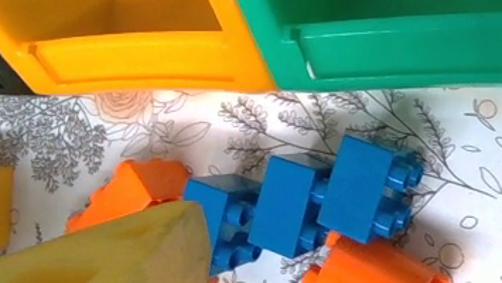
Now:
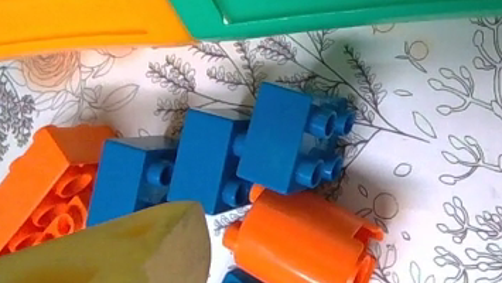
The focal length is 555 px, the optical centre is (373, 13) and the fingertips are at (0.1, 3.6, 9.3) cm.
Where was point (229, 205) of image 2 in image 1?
[306, 249]
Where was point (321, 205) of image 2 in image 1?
[391, 253]
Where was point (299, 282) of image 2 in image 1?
out of view
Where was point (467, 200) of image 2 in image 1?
out of view
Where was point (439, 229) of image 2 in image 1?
out of view
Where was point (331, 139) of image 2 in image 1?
[405, 191]
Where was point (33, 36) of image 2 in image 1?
[121, 74]
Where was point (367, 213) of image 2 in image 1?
[433, 261]
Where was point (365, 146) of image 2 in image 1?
[432, 197]
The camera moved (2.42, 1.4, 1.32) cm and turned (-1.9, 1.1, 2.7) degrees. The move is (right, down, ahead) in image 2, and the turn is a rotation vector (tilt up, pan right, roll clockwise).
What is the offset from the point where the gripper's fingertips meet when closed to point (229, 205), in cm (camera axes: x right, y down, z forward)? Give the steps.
Same point in image 1: (306, 249)
Lens distortion: small
Corrected for the turn = (306, 249) rotated by (1.9, -1.1, -2.7) degrees = (307, 231)
Disparity in x = 307 − 229 = 78 px
Pixels from centre = 307 − 373 = -66 px
Depth = (focal length × move right − pixels from centre × move ahead) / disparity = (555 × 2.42 − (-66) × 1.32) / 78 = (1343.1 − (-87.12)) / 78 = 1430.22 / 78 = 18.3 cm
Right of the camera = (x − centre x) × depth / focal length = (229 − 373) × 18.3 / 555 = -4.7 cm
Down from the camera = (y − centre y) × depth / focal length = (205 − 13) × 18.3 / 555 = 6.3 cm
Offset = (right, down, depth) − fingertips = (-4.7, 6.3, 18.3) − (0.1, 3.6, 9.3) = (-4.8, 2.7, 9.0) cm
Between the fingers? no
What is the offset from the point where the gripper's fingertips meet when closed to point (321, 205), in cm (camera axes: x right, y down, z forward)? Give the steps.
Same point in image 1: (391, 253)
Lens distortion: small
Corrected for the turn = (391, 253) rotated by (1.9, -1.1, -2.7) degrees = (391, 230)
Disparity in x = 391 − 321 = 70 px
Pixels from centre = 391 − 373 = 18 px
Depth = (focal length × move right − pixels from centre × move ahead) / disparity = (555 × 2.42 − 18 × 1.32) / 70 = (1343.1 − 23.76) / 70 = 1319.34 / 70 = 18.8 cm
Right of the camera = (x − centre x) × depth / focal length = (321 − 373) × 18.8 / 555 = -1.8 cm
Down from the camera = (y − centre y) × depth / focal length = (205 − 13) × 18.8 / 555 = 6.5 cm
Offset = (right, down, depth) − fingertips = (-1.8, 6.5, 18.8) − (0.1, 3.6, 9.3) = (-1.9, 2.9, 9.5) cm
Between the fingers? no
